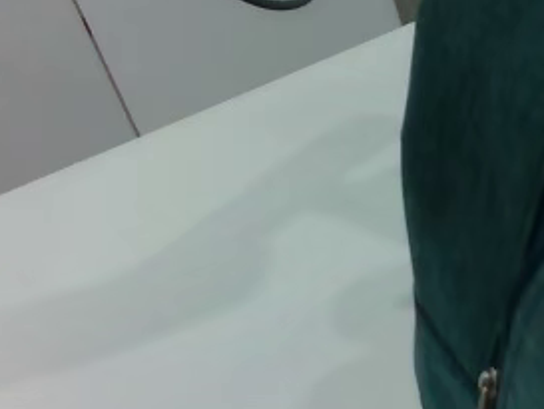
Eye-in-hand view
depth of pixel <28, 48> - 1.43 meters
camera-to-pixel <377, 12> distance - 1.47 meters
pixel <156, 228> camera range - 0.70 meters
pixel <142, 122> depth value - 1.49 meters
